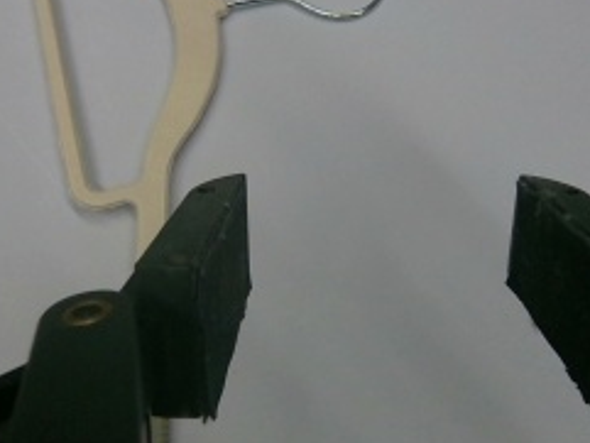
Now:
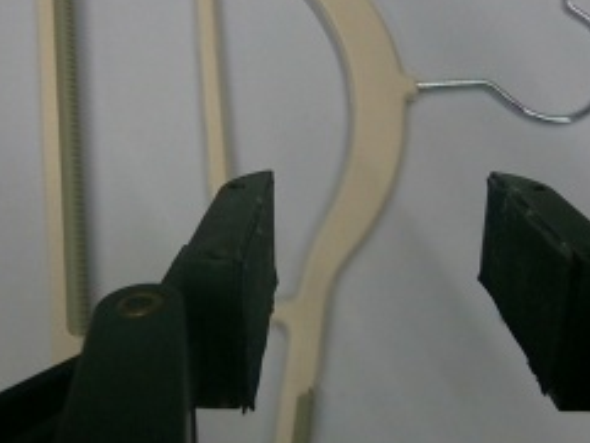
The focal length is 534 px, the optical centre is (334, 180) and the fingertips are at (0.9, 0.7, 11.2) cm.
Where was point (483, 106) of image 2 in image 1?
[285, 16]
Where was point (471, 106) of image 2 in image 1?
[275, 17]
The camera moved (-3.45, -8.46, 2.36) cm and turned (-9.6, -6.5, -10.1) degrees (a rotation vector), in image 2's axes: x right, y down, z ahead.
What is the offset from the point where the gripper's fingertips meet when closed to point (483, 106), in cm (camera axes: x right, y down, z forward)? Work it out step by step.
Match in image 1: (285, 16)
Lens distortion: small
Corrected for the turn = (285, 16) rotated by (9.6, 6.5, 10.1) degrees = (384, -89)
Disparity in y = -89 - 106 = -195 px
Pixels from centre = -89 - 180 = -269 px
Depth = (focal length * move down - pixels from centre * move ahead) / disparity = (534 * (-8.46) - (-269) * 2.36) / (-195) = (-4517.64 - (-634.84)) / (-195) = -3882.8 / (-195) = 19.9 cm
Right of the camera = (x - centre x) * depth / focal length = (483 - 334) * 19.9 / 534 = 5.6 cm
Down from the camera = (y - centre y) * depth / focal length = (106 - 180) * 19.9 / 534 = -2.8 cm
Offset = (right, down, depth) - fingertips = (5.6, -2.8, 19.9) - (0.9, 0.7, 11.2) = (4.7, -3.5, 8.7) cm
Between the fingers? no
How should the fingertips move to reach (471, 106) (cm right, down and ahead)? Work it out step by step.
Match in image 1: (275, 17)
Lens distortion: small
Corrected for the turn = (275, 17) rotated by (9.6, 6.5, 10.1) degrees = (373, -89)
Disparity in y = -89 - 106 = -195 px
Pixels from centre = -89 - 180 = -269 px
Depth = (focal length * move down - pixels from centre * move ahead) / disparity = (534 * (-8.46) - (-269) * 2.36) / (-195) = (-4517.64 - (-634.84)) / (-195) = -3882.8 / (-195) = 19.9 cm
Right of the camera = (x - centre x) * depth / focal length = (471 - 334) * 19.9 / 534 = 5.1 cm
Down from the camera = (y - centre y) * depth / focal length = (106 - 180) * 19.9 / 534 = -2.8 cm
Offset = (right, down, depth) - fingertips = (5.1, -2.8, 19.9) - (0.9, 0.7, 11.2) = (4.2, -3.5, 8.7) cm
Between the fingers? no
